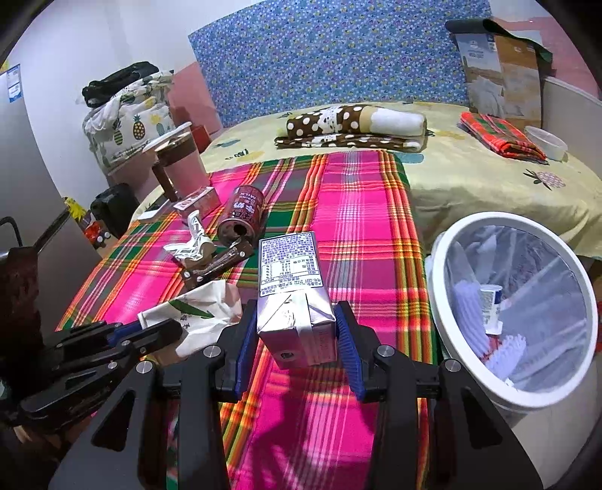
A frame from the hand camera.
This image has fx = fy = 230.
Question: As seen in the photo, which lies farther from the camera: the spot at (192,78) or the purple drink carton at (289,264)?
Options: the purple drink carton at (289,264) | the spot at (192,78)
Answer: the spot at (192,78)

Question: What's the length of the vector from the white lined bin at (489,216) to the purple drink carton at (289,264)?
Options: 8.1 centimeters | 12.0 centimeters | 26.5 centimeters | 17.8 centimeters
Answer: 26.5 centimeters

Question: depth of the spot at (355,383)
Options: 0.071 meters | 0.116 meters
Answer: 0.071 meters

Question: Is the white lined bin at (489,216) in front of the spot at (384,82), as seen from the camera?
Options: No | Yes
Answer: Yes

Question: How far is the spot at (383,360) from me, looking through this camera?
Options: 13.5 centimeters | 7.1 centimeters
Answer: 7.1 centimeters

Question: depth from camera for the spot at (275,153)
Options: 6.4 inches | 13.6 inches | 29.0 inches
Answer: 29.0 inches

